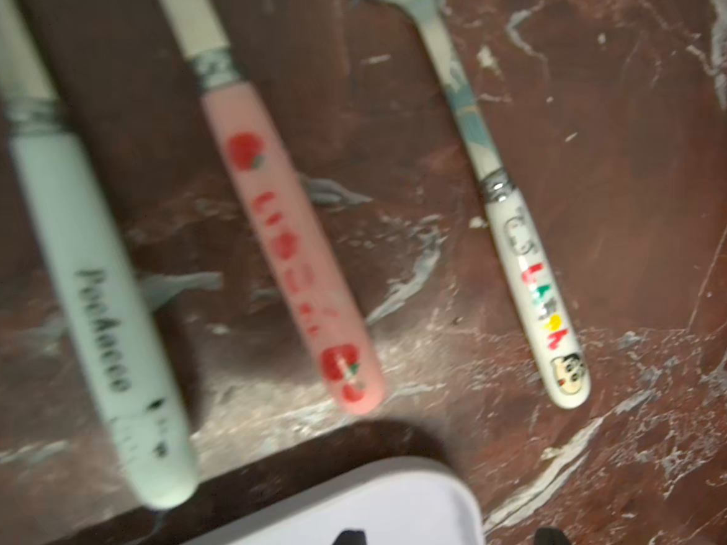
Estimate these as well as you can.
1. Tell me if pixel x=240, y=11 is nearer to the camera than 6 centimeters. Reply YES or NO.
NO
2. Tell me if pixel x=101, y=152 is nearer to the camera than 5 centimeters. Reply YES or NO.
NO
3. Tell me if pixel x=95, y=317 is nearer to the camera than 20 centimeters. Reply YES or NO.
YES
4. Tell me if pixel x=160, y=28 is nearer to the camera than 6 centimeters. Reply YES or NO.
NO
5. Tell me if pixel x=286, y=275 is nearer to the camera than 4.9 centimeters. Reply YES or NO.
NO
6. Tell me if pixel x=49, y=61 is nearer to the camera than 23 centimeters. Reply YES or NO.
YES
